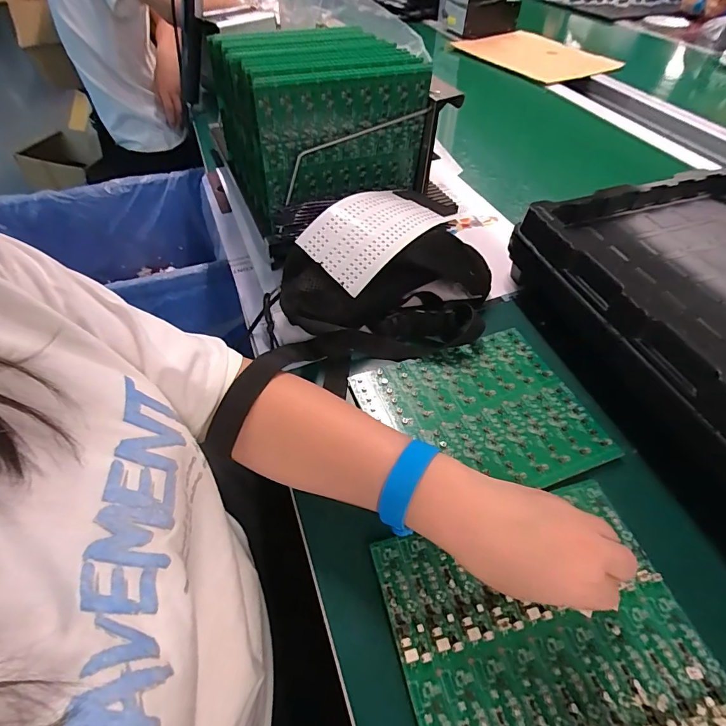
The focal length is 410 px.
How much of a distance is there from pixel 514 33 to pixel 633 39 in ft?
1.744

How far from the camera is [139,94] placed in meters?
1.056

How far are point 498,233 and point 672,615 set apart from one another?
47.3 cm

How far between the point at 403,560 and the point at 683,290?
0.365 meters

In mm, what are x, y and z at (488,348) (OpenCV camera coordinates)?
(135, -16, 441)

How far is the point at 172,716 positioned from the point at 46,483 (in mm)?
134

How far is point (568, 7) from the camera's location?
1.494 m

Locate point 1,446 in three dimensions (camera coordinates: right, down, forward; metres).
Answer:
(-0.163, 0.038, 0.185)

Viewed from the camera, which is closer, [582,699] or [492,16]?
[582,699]

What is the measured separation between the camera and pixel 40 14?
1.115 m

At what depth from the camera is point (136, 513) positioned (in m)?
0.231

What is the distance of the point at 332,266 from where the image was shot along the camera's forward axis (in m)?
0.421

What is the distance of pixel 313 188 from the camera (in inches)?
19.70

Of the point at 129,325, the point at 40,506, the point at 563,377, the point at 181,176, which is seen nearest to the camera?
the point at 40,506

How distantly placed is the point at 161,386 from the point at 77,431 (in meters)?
0.068

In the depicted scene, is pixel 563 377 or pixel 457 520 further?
pixel 563 377

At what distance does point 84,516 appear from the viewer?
0.705 ft

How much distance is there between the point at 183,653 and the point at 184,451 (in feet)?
0.371

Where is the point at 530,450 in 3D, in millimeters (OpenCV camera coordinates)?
(149, 77, 364)

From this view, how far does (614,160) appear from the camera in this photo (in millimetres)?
883

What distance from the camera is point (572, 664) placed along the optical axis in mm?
269

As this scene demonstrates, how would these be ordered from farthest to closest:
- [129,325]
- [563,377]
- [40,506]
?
[563,377] → [129,325] → [40,506]

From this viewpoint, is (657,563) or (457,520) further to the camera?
(657,563)
